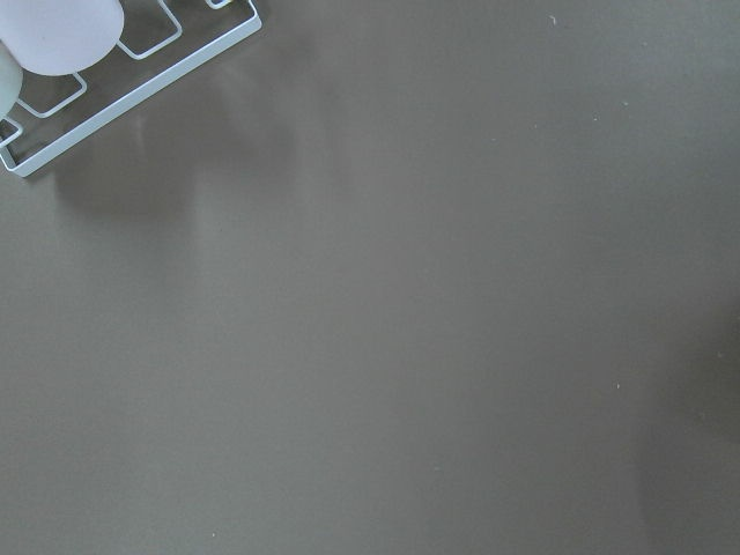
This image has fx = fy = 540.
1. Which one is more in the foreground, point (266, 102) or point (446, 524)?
Point (446, 524).
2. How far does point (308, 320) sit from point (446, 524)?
16.6 centimeters.
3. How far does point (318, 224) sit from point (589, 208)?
19.4 centimeters.
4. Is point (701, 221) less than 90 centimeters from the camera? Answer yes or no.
Yes.
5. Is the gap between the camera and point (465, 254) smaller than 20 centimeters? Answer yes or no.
No.
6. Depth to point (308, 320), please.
38.5 centimeters.
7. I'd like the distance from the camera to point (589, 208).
38.1 centimeters.
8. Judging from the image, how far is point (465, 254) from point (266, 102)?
19.2 centimeters.
